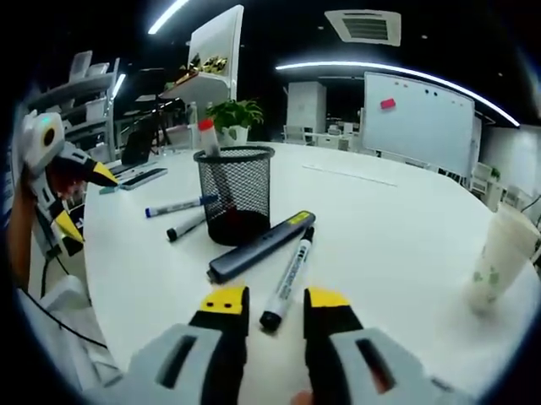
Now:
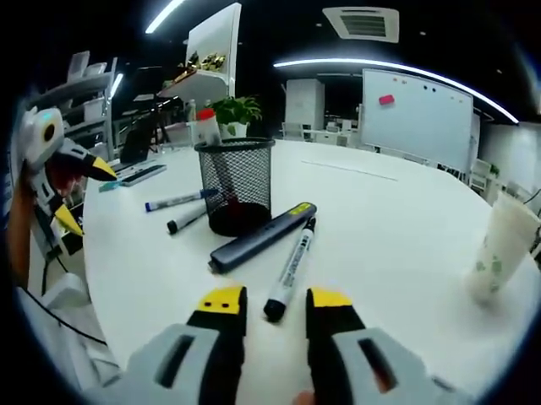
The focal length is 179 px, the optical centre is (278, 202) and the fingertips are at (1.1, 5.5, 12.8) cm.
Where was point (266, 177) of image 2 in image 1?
[265, 187]
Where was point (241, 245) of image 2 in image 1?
[240, 254]
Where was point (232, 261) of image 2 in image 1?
[230, 272]
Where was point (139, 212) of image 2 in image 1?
[140, 217]
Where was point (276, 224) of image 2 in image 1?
[275, 234]
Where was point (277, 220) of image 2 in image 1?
[276, 230]
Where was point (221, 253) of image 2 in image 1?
[220, 263]
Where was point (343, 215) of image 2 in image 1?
[342, 223]
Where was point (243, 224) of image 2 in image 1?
[241, 234]
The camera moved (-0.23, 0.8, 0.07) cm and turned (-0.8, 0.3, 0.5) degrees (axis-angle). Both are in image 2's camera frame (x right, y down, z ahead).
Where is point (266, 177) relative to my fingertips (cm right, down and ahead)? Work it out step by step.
Match in image 1: (265, 187)
Lens distortion: small
Without the rotation = (265, 187) rotated by (0.8, -0.3, -0.5) degrees = (264, 185)
Disparity in y = 185 - 177 = 8 px, too small to triangulate
Depth ≈ 18.4 cm
Right of the camera = (x - centre x) × depth / focal length = (266 - 278) × 18.4 / 179 = -1.2 cm
Down from the camera = (y - centre y) × depth / focal length = (177 - 202) × 18.4 / 179 = -2.6 cm
Offset = (right, down, depth) - fingertips = (-1.2, -2.6, 18.4) - (1.1, 5.5, 12.8) = (-2.3, -8.1, 5.6) cm
If I closed now, would that point be between the fingertips? no
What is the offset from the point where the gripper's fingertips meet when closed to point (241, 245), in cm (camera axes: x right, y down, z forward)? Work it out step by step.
Match in image 1: (240, 254)
Lens distortion: small
Without the rotation = (240, 254) rotated by (0.8, -0.3, -0.5) degrees = (240, 252)
Disparity in y = 252 - 245 = 7 px, too small to triangulate
Depth ≈ 15.8 cm
Right of the camera ≈ -3.4 cm
Down from the camera ≈ 3.9 cm
Offset = (right, down, depth) - fingertips = (-3.4, 3.9, 15.8) - (1.1, 5.5, 12.8) = (-4.5, -1.6, 3.0) cm
If I closed now, would that point be between the fingertips? no
